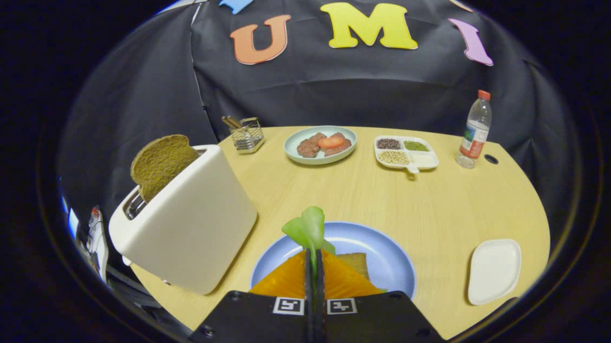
- Which sits in front relative to the camera, the spot at pixel (271, 96) or the white toaster at (185, 232)?
- The white toaster at (185, 232).
- Which sits in front relative to the camera, the blue plate at (387, 256) or the spot at pixel (339, 201)?
- The blue plate at (387, 256).
- Which sits in front relative to the camera, the spot at pixel (223, 255) or the spot at pixel (290, 97)?
- The spot at pixel (223, 255).
- Which sits in front relative to the camera, the spot at pixel (260, 194) or the spot at pixel (308, 63)?
- The spot at pixel (260, 194).
